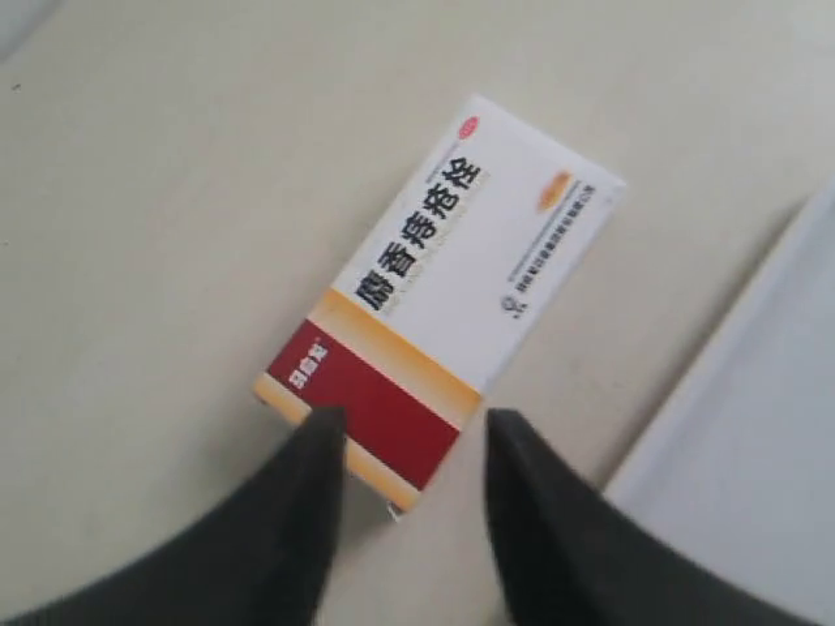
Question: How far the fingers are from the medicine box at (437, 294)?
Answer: approximately 2.7 inches

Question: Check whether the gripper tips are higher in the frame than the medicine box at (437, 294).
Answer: no

